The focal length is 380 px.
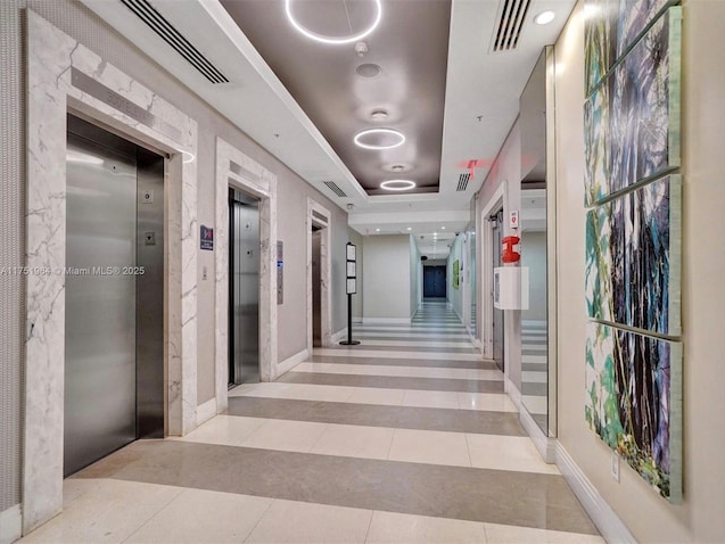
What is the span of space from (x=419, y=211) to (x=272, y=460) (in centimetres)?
812

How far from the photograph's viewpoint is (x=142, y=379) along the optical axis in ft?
11.7

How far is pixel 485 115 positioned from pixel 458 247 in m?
11.1

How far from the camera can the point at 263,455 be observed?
3.16 metres

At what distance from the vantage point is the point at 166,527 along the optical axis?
2.25 meters

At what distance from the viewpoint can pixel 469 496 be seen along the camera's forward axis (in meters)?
2.54

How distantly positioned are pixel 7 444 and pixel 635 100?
372 centimetres

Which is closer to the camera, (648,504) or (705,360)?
(705,360)

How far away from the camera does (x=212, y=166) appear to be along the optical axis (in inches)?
162

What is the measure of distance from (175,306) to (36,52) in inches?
83.1

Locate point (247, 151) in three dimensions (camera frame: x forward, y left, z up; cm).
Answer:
(491, 150, 157)

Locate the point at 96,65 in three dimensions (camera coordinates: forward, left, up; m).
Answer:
(2.67, 1.89, 1.47)

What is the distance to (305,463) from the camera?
3014 mm

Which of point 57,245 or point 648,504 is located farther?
point 57,245

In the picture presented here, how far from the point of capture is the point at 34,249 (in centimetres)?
226

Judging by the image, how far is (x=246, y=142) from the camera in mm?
4877

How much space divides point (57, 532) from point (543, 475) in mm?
3205

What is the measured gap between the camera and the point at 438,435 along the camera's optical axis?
3.57 metres

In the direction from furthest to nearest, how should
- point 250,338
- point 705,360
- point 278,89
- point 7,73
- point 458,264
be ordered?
point 458,264 > point 250,338 > point 278,89 > point 7,73 > point 705,360

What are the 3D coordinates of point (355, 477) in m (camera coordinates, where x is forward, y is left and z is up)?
(2.80, 0.05, -1.53)

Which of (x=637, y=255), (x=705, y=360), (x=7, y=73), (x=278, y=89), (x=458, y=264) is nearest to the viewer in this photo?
(x=705, y=360)

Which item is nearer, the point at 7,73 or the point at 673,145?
the point at 673,145

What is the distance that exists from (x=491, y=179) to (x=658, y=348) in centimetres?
513
